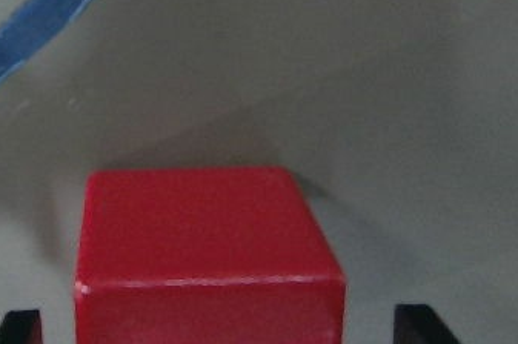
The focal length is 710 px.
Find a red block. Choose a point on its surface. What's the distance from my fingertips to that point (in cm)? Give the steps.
Where the fingertips would meet: pixel (214, 334), depth ~ 16.0 cm
Red block: pixel (211, 284), depth ~ 12.8 cm
Ahead = object depth - fingertip depth = 12.8 - 16.0 = -3.2 cm
Right of the fingertips ~ -0.3 cm
Down from the fingertips ~ -2.1 cm
Straight-line distance = sqrt(ahead**2 + right**2 + down**2) = sqrt((-3.2)**2 + (-0.3)**2 + (-2.1)**2) = 3.8 cm
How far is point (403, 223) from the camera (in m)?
0.184
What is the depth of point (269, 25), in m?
0.166
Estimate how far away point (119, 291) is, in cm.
12.7
